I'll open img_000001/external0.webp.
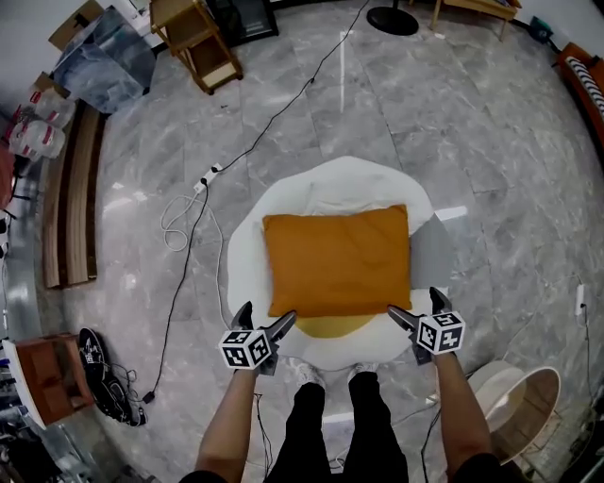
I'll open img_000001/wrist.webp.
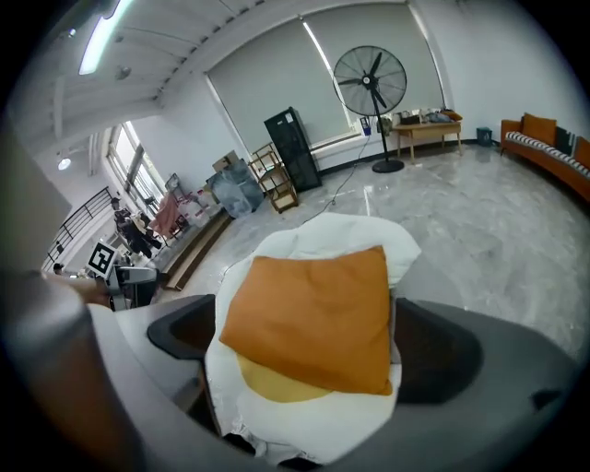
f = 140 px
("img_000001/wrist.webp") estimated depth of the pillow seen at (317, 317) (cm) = 29
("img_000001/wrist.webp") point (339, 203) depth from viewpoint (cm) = 134
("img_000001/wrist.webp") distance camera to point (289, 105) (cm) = 166
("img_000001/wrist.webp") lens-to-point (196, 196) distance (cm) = 225
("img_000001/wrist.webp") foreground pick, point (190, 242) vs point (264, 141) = point (190, 242)
